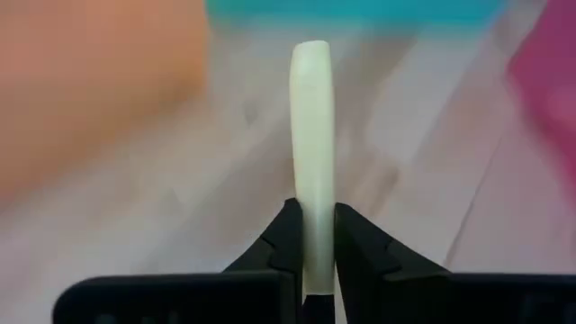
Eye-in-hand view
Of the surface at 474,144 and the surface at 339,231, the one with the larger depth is the surface at 474,144.
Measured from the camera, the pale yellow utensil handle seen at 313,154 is 92 millimetres away.
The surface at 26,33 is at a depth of 206 millimetres.
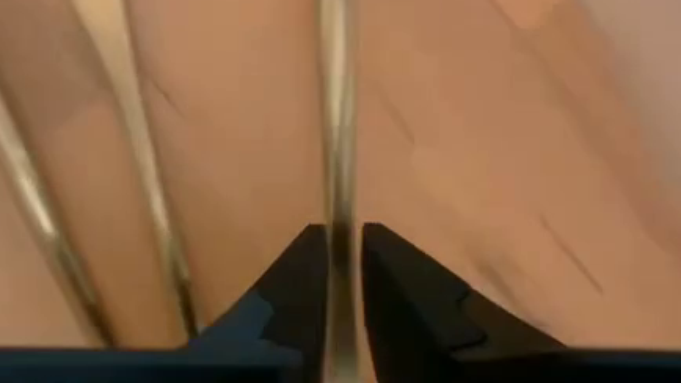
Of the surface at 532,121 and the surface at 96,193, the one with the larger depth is the surface at 532,121.
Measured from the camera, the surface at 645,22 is 155 millimetres away.
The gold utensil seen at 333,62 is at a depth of 140 millimetres.
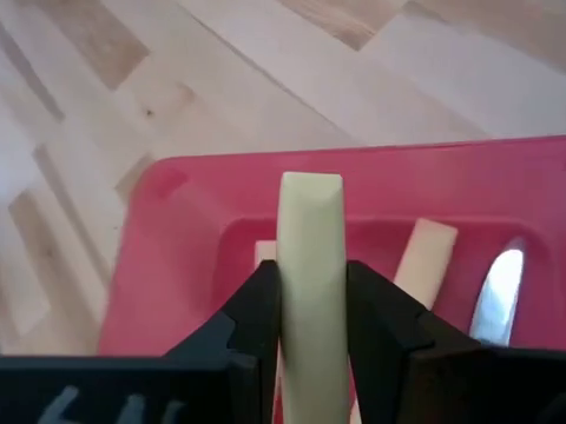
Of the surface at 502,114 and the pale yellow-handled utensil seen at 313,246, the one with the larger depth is the surface at 502,114.
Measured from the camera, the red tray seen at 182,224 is 192 millimetres away.
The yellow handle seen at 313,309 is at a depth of 92 millimetres.
